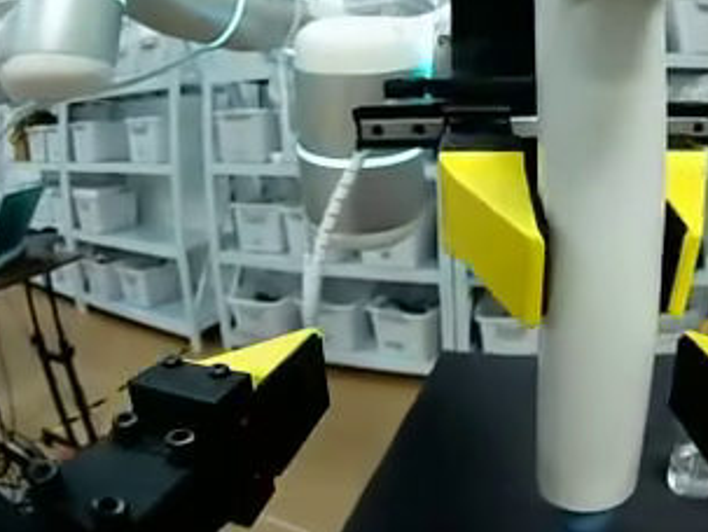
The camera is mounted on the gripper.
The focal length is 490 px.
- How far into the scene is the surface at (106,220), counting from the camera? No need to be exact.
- 284 cm
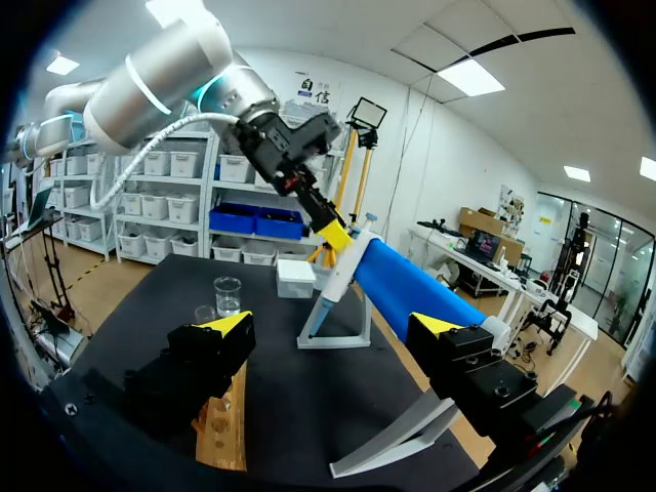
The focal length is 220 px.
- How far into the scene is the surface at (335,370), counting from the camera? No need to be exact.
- 37 cm
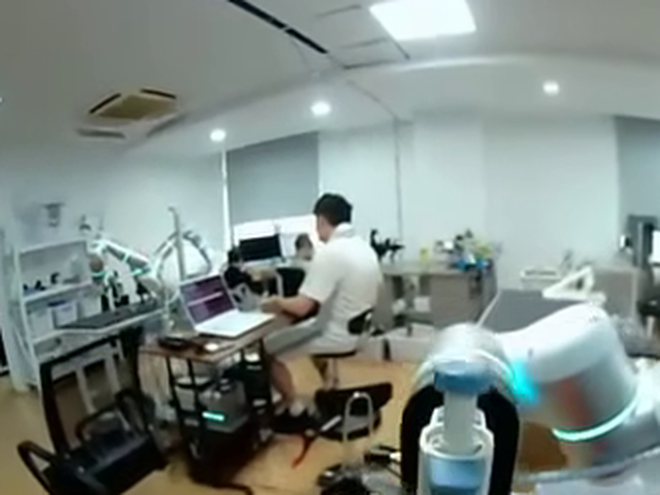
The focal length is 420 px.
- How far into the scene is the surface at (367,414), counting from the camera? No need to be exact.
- 161 cm
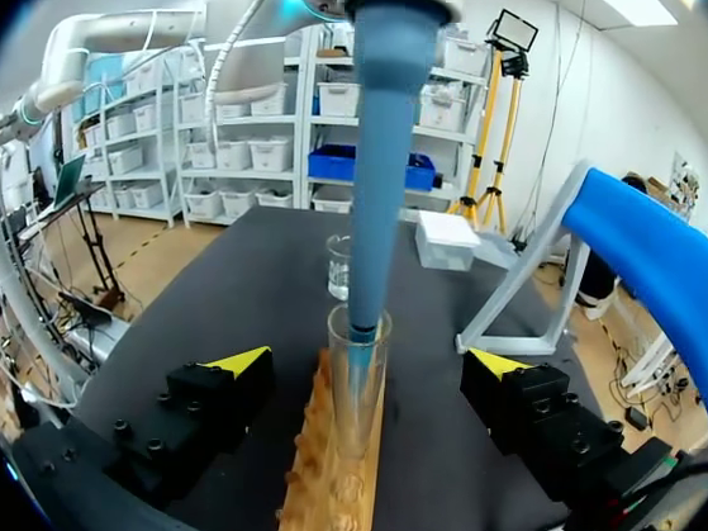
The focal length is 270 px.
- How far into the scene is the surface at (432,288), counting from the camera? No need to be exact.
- 44 cm
